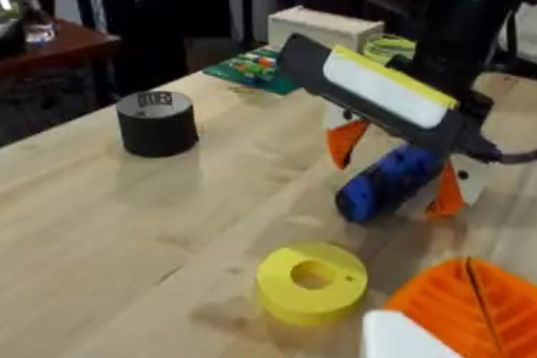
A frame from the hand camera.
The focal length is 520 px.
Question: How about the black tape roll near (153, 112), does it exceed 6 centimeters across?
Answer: yes

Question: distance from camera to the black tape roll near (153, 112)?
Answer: About 0.600 meters from the camera.

